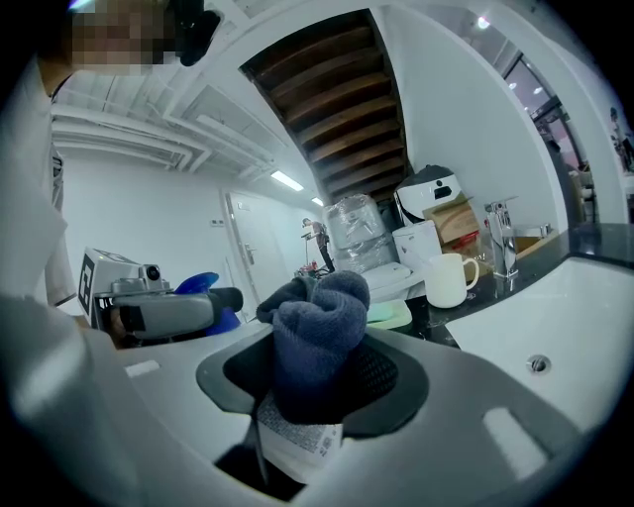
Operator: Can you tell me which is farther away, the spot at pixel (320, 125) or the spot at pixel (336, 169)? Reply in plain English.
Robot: Depth comparison of the spot at pixel (320, 125) and the spot at pixel (336, 169): the farther is the spot at pixel (336, 169).
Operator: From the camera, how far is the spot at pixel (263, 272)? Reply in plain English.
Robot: Measured from the camera, the spot at pixel (263, 272) is 2.27 m away.
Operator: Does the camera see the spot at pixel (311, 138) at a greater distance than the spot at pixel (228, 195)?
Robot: no
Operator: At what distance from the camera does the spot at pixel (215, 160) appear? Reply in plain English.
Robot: By my estimate, the spot at pixel (215, 160) is 1.78 m from the camera.
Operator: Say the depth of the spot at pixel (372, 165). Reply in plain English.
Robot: The spot at pixel (372, 165) appears at a camera distance of 1.83 m.
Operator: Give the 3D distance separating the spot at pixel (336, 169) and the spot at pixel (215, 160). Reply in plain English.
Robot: The Euclidean distance from the spot at pixel (336, 169) to the spot at pixel (215, 160) measures 1.77 m.
